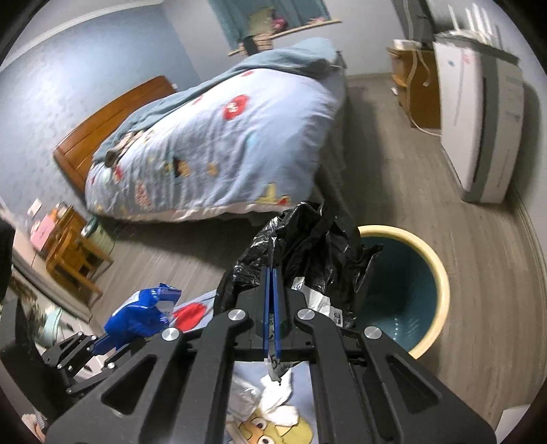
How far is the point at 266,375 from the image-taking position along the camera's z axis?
0.266 metres

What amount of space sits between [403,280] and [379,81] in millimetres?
2510

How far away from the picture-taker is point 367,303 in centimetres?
46.8

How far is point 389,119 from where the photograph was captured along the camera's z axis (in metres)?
1.115

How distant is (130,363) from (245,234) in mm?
811

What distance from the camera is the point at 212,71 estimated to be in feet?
8.360

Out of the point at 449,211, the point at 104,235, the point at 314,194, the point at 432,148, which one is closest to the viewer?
the point at 314,194

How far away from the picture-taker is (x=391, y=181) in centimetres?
75.5

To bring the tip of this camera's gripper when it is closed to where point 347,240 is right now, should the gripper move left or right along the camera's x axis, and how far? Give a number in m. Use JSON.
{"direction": "right", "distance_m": 0.057}

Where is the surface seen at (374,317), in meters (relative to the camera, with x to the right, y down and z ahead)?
(0.259, 0.234, 0.442)

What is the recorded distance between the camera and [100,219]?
1.375 meters

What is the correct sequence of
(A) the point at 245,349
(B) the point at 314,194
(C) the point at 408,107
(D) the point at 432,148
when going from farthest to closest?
1. (C) the point at 408,107
2. (D) the point at 432,148
3. (B) the point at 314,194
4. (A) the point at 245,349

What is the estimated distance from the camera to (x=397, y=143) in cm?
91.1

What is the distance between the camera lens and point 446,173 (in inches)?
25.99

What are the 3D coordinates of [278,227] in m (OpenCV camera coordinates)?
(0.005, 0.003, 0.146)

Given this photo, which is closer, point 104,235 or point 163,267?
point 163,267

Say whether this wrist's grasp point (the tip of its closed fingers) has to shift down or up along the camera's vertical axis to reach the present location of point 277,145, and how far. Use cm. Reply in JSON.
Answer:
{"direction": "up", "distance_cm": 17.0}

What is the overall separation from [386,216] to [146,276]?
1119mm

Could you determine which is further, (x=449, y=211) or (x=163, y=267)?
(x=163, y=267)

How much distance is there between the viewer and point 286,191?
0.350m

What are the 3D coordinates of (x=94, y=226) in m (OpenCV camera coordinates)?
(-1.338, 0.020, 1.184)

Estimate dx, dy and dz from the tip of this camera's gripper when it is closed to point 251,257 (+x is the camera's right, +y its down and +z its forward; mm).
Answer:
(-15, -12, 22)

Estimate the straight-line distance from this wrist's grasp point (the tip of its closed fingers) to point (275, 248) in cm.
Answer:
2.2

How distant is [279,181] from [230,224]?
2.017 ft

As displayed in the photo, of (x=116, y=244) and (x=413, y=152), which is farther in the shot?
(x=116, y=244)

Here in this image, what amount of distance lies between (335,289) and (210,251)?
79.6cm

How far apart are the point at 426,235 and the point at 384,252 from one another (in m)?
0.345
